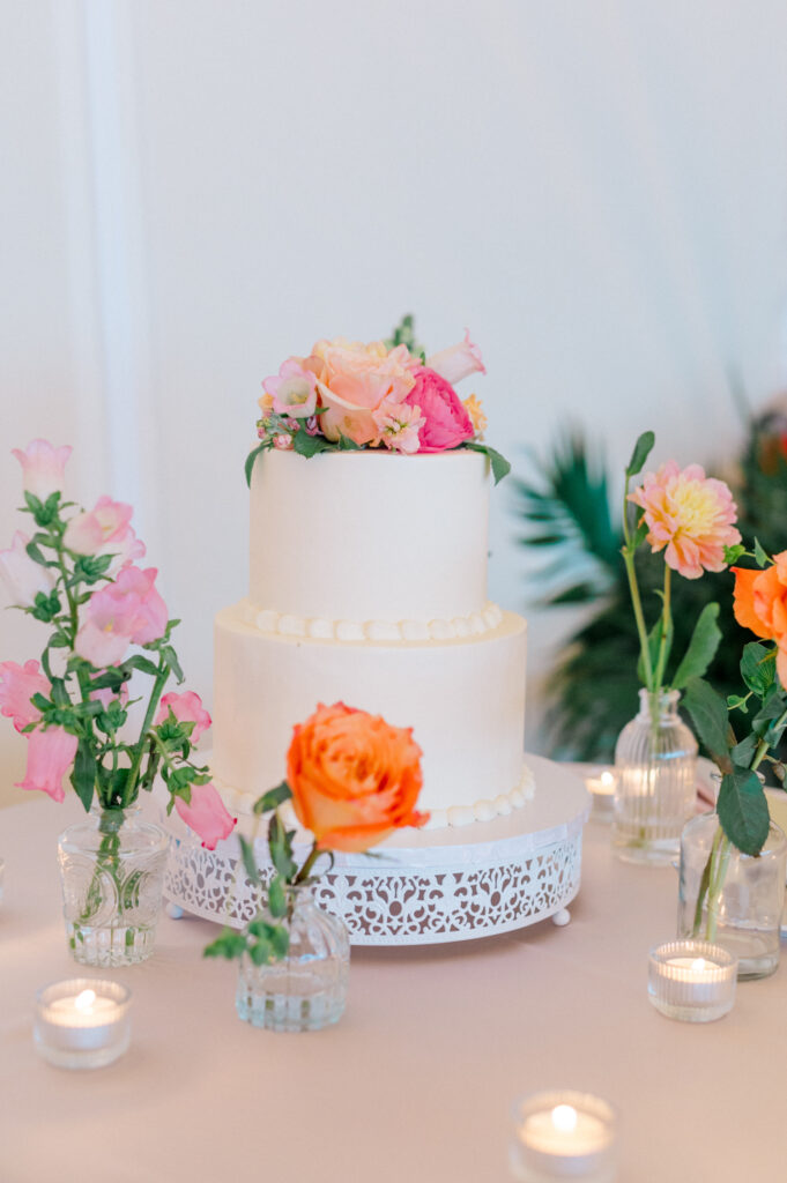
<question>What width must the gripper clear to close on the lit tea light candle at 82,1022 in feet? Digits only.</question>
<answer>0.2</answer>
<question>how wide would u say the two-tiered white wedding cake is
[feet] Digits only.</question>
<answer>0.7</answer>
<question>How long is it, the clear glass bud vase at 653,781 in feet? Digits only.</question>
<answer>0.4</answer>
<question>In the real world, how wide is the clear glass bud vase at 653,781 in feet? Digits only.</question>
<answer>0.2</answer>
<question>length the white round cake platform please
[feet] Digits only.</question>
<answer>0.9</answer>
